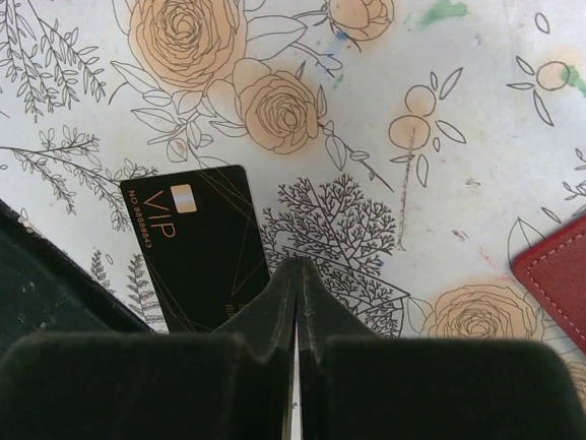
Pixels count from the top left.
Input: Estimate how far from the lens pixel (484,131) is. No need to be exact.
Output: Its depth is about 12 cm.
Input: If I'm looking through this camera, how far away is pixel (529,193)? No need to be exact.
Output: 12 cm or so.
Input: I need to know which is nearer the camera, pixel (474,333) or pixel (502,155).
Output: Pixel (502,155) is the nearer one.
Input: I need to know: is pixel (213,64) nearer the camera than pixel (29,279) is? Yes or no?
Output: yes
Input: How far away from the viewer does pixel (62,99) sit? No need to be exact.
Output: 15 cm from the camera.
Input: How much is the distance from pixel (484,131) to pixel (213,64)? No need to be exact.
Output: Around 9 cm.
